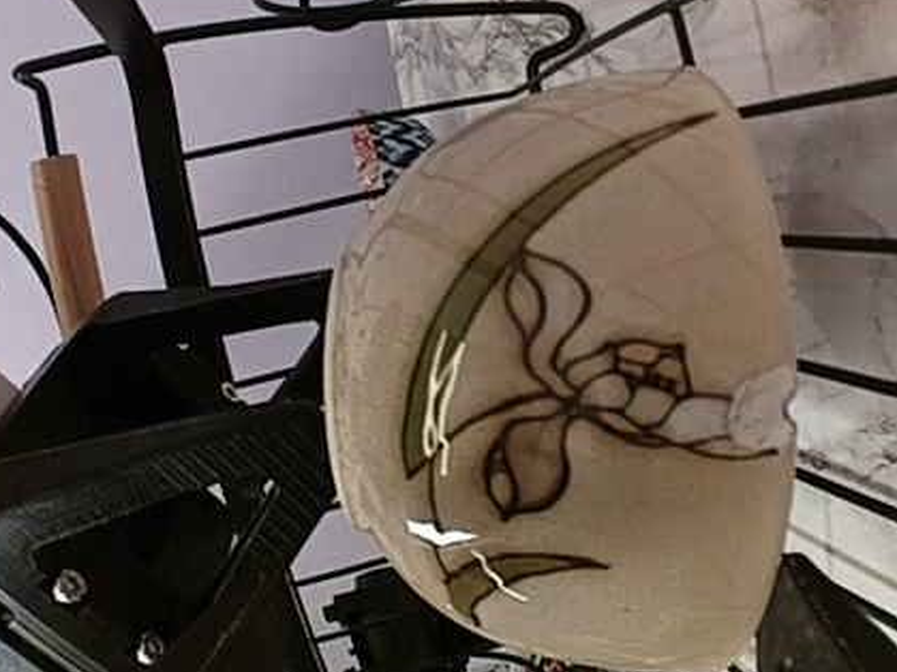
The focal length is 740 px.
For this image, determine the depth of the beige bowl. 0.093 m.
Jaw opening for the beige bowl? 0.065 m.
